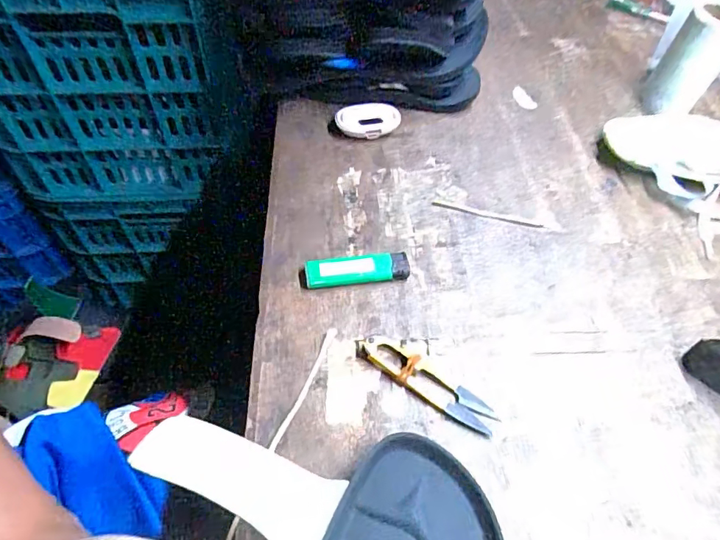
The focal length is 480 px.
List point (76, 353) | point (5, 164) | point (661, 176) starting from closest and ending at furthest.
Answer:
1. point (661, 176)
2. point (5, 164)
3. point (76, 353)

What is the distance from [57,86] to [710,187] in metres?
0.691

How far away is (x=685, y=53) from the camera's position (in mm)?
466

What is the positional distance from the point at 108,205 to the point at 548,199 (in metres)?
0.596

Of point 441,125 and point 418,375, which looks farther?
point 441,125

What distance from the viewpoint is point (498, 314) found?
36.8 centimetres

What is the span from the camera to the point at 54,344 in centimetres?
71.6

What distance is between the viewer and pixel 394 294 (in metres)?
0.372

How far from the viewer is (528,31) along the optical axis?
59.7 cm

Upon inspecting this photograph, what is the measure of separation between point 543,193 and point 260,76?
1.164 feet

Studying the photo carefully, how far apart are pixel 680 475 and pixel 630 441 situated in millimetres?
32

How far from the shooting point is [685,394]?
33.5cm

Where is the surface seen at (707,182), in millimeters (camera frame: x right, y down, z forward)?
(314, -79, 433)

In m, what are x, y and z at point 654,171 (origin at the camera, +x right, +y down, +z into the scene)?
(0.271, -0.090, 0.440)

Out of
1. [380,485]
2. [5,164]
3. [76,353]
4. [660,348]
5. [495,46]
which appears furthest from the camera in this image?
[76,353]

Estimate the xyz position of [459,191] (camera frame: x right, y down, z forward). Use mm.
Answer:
(92, -72, 442)

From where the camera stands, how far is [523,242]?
0.408 metres

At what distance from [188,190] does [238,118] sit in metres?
0.151

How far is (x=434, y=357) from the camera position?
34.3cm

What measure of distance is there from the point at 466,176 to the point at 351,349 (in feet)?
0.694

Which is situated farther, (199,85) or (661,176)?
(199,85)

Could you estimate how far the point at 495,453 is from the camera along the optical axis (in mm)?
306
